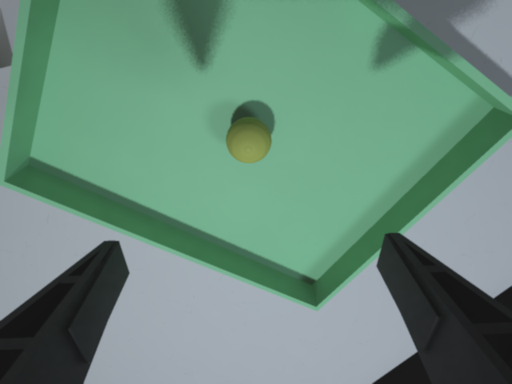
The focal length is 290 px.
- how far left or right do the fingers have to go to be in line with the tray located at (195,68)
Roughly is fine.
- left by 4 centimeters
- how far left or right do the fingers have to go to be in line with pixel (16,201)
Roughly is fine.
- left by 21 centimeters
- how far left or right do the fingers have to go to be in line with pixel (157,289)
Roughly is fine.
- left by 11 centimeters
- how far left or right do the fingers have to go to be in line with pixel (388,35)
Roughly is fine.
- right by 9 centimeters
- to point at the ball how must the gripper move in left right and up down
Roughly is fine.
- left by 0 centimeters / up by 1 centimeter
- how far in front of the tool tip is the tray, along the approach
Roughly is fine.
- 13 centimeters
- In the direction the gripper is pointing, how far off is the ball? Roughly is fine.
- 10 centimeters
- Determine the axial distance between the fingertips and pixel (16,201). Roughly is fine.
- 14 centimeters
